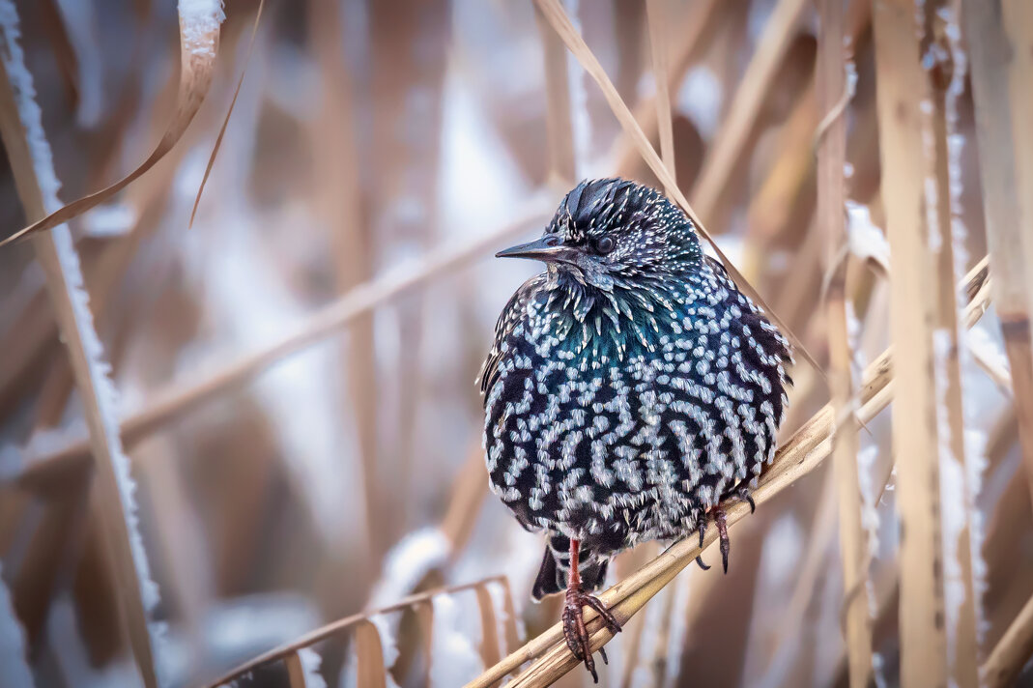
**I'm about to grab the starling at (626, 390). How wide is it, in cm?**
That'd be about 9.6 cm.

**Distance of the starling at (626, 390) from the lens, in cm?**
26.3 cm from the camera.

